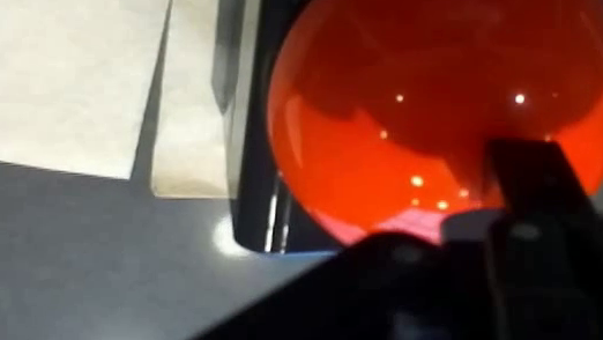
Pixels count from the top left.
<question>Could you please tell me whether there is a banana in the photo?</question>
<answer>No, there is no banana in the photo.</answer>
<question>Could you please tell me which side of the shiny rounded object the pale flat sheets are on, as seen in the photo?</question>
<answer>To its left</answer>
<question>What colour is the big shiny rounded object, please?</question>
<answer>Red-orange</answer>
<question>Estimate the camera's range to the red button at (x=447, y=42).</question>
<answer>The picture puts the red button at (x=447, y=42) at a depth of 17.0 centimetres.</answer>
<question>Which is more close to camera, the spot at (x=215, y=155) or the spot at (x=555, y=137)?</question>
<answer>Of the two, the spot at (x=215, y=155) and the spot at (x=555, y=137), the one nearest the camera is the spot at (x=555, y=137).</answer>
